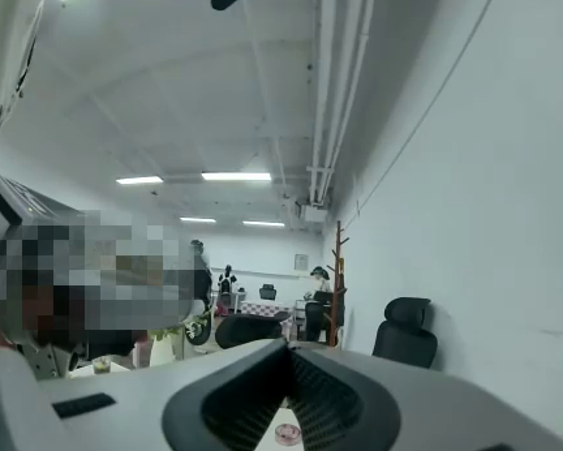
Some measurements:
Q1. The spot at pixel (377, 141) vs the spot at pixel (243, 104), which is nearer the lens?
A1. the spot at pixel (377, 141)

Q2. How far from the camera would you say the spot at pixel (407, 353) is, in m?
A2. 0.7 metres

Q3. Which lies at a shorter distance from the camera: the spot at pixel (235, 218) or the spot at pixel (136, 123)?
A3. the spot at pixel (136, 123)

Q4. What distance is the spot at pixel (114, 168) from the camera at, in m?
A4. 3.7 metres

Q5. the depth at the spot at pixel (437, 317), in m?
A5. 0.7 metres

Q6. Estimate the distance that separates the spot at pixel (136, 123) and the spot at pixel (437, 317). Give it in m.
A6. 4.6 metres

